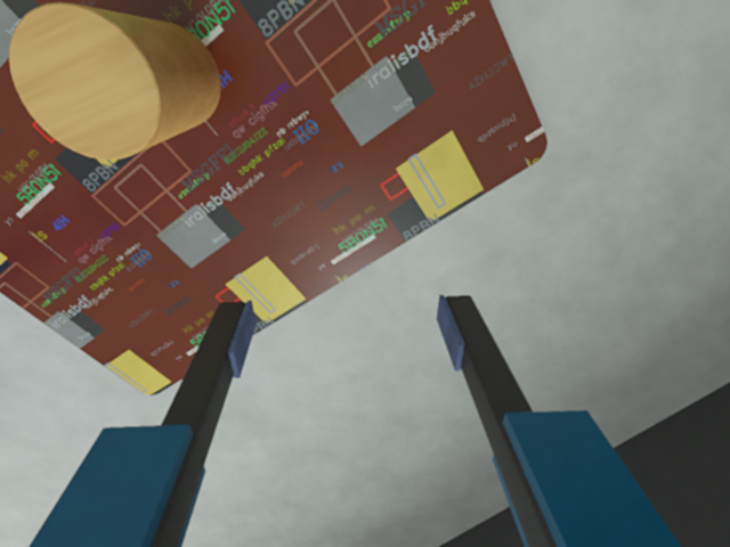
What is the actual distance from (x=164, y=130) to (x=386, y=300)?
0.20 metres

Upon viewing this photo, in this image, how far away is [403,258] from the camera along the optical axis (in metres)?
0.30

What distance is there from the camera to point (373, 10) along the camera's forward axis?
216mm

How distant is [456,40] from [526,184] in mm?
108

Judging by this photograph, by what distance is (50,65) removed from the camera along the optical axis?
14.6 centimetres

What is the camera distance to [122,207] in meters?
0.27

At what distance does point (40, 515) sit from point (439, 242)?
23.03 inches

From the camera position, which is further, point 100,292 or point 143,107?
point 100,292

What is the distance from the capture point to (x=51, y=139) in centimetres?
24.1

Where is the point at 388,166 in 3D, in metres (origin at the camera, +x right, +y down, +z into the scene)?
(0.016, -0.073, 0.260)

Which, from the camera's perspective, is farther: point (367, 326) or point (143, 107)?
point (367, 326)

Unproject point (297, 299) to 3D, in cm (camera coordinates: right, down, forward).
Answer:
(-5.6, 2.1, 31.1)

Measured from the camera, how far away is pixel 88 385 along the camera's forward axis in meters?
0.35

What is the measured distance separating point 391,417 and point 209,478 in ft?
0.75

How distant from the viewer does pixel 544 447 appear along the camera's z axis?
8.7cm

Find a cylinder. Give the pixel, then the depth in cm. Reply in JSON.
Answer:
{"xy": [111, 78], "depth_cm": 14.9}

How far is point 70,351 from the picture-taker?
0.33 metres
